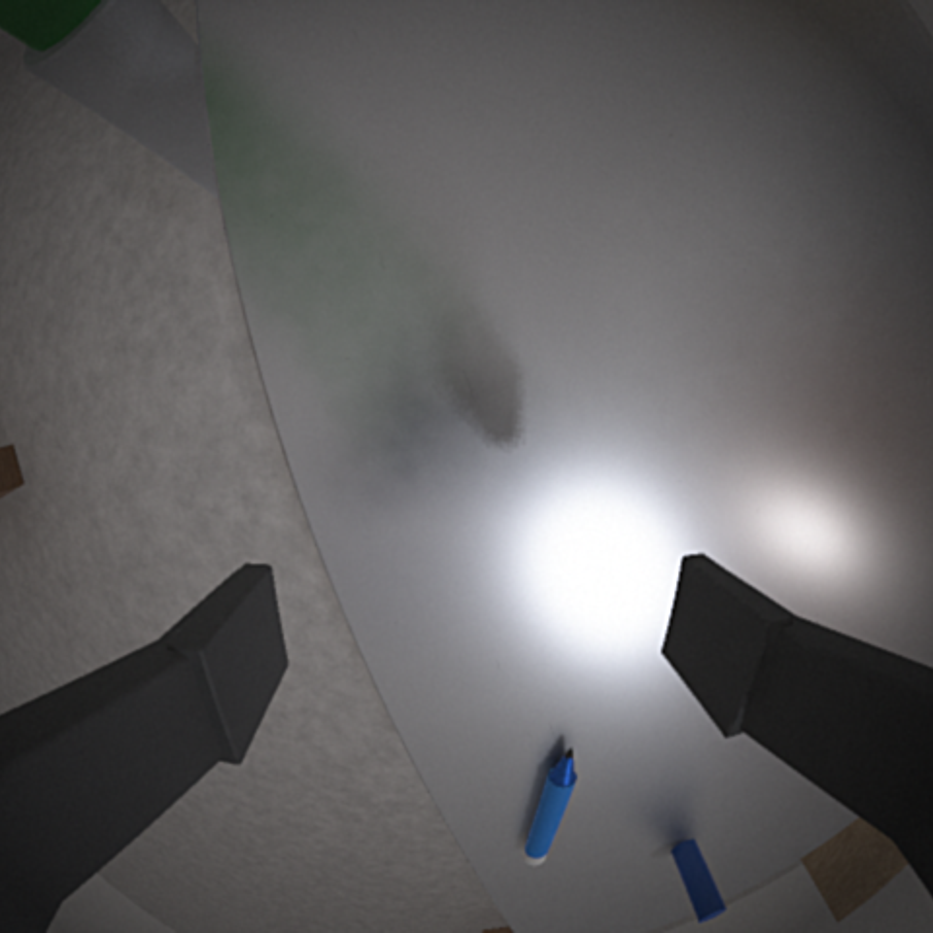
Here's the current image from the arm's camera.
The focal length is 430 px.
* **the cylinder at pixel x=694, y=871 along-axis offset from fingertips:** 3.8 cm
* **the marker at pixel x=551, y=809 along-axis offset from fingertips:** 5.6 cm
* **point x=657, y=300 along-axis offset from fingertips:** 6.8 cm
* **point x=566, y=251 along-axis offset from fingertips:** 6.9 cm
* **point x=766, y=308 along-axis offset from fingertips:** 6.7 cm
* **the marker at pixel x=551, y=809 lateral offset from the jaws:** 5.1 cm right
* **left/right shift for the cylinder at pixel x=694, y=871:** 18.4 cm right
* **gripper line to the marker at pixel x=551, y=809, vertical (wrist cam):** 16.1 cm down
